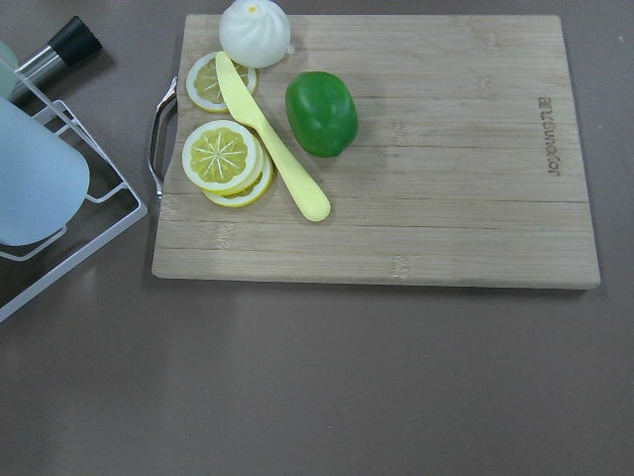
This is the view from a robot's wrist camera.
Prompt: Depth of the point at [324, 155] from the viewer?
A. 0.166 meters
B. 0.347 meters
C. 0.727 meters
Response: B. 0.347 meters

Prompt: distance from camera to the point at [255, 44]?
A. 0.733 meters
B. 0.260 meters
C. 0.519 meters
D. 0.367 meters
Response: D. 0.367 meters

Prompt: Which is further into the scene, the point at [275, 434] or the point at [385, 87]?
A. the point at [385, 87]
B. the point at [275, 434]
Response: A. the point at [385, 87]

Prompt: Depth-wise, the point at [43, 16] or the point at [95, 393]: which comes first?
A. the point at [95, 393]
B. the point at [43, 16]
Response: A. the point at [95, 393]

Prompt: Would you say the point at [93, 450] lies more than 0.71 meters from where the camera is?
A. Yes
B. No
Response: B. No

